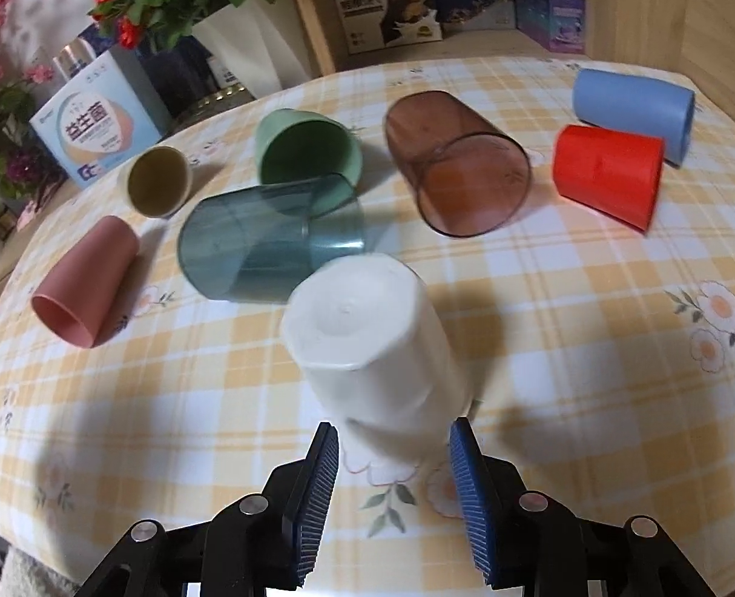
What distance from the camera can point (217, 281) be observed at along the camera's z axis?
19.5cm

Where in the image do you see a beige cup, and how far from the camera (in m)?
(158,182), 0.329 m

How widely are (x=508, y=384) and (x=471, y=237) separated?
9.5 cm

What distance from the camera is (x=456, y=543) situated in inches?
4.85

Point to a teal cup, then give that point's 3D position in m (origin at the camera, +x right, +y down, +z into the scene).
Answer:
(271, 240), at (-0.045, -0.028, 0.172)

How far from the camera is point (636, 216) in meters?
0.17

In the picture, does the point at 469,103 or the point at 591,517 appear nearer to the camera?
the point at 591,517

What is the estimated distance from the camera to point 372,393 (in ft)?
0.37

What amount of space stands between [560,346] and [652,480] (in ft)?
0.26

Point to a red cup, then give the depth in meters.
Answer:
(607,175), 0.174 meters

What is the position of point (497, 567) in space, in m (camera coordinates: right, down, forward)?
(0.025, 0.051, 0.055)

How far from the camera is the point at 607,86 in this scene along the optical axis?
22.7cm

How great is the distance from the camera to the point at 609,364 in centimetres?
15.0

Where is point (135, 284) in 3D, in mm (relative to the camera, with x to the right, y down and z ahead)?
(-204, -18, 284)

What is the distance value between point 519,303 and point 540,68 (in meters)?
0.38

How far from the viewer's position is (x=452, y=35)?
1.907ft

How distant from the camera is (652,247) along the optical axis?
182mm

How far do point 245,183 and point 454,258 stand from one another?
216 millimetres

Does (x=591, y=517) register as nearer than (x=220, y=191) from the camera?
Yes

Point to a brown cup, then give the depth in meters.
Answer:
(458, 166), 0.187 meters

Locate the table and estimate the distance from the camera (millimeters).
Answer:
(609,318), 164 millimeters

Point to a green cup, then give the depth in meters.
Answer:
(307, 145), 0.269 meters

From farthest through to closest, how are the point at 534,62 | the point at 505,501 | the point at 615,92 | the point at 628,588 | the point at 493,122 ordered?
the point at 534,62
the point at 493,122
the point at 615,92
the point at 505,501
the point at 628,588
